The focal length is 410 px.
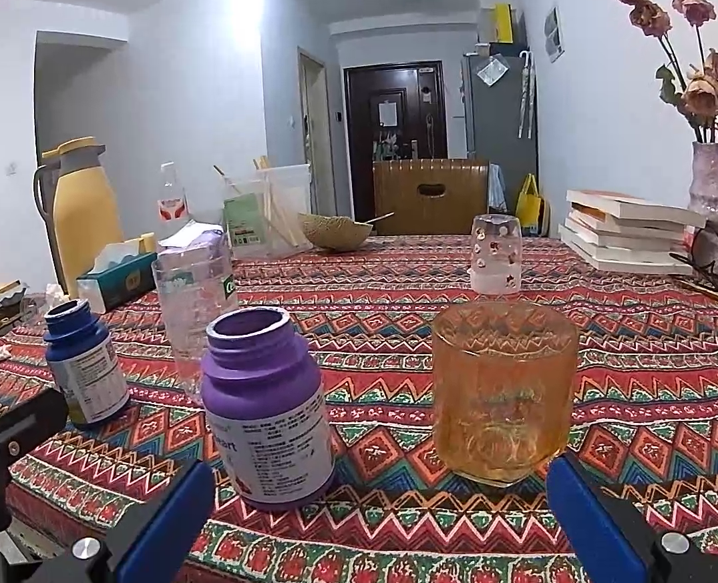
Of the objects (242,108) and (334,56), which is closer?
(242,108)

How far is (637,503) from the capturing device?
0.159 metres

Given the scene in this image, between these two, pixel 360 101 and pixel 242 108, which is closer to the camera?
pixel 242 108

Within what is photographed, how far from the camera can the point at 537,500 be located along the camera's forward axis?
0.180 m

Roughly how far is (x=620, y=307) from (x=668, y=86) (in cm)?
42.9

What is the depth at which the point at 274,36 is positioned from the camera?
2.799 metres

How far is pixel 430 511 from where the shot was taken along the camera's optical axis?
0.184 metres

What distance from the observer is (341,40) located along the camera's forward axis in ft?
14.507

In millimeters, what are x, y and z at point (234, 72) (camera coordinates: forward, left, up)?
(2663, 937, 1656)

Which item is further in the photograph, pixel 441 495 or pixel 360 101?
pixel 360 101

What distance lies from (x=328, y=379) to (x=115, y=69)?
12.837 feet

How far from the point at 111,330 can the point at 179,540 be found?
0.513m

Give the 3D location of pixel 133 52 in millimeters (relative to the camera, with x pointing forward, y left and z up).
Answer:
(2741, 1960, 2141)

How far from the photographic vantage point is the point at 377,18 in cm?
396.6

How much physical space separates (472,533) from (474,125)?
3.224 m

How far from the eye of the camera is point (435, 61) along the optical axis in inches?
170.39

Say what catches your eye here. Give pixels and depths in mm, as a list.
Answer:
- tablecloth (685, 380): 260 mm

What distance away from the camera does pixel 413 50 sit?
14.164 feet
